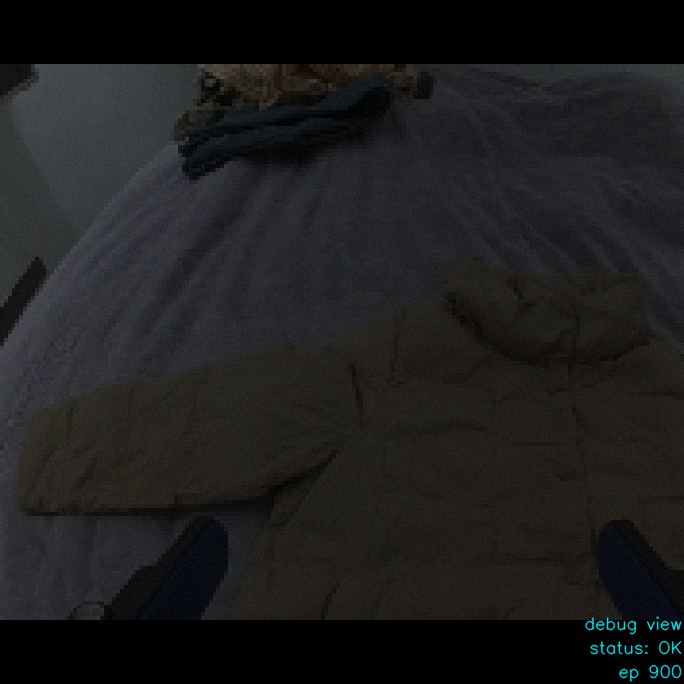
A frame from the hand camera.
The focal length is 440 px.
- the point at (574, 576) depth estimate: 0.28 m
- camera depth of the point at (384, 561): 0.32 m
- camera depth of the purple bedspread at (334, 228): 0.65 m
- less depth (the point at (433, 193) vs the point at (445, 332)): the point at (445, 332)
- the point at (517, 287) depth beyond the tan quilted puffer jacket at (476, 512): 0.14 m
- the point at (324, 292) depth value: 0.56 m
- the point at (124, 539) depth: 0.38 m
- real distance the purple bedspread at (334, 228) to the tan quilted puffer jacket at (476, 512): 0.46 m
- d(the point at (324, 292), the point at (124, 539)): 0.38 m
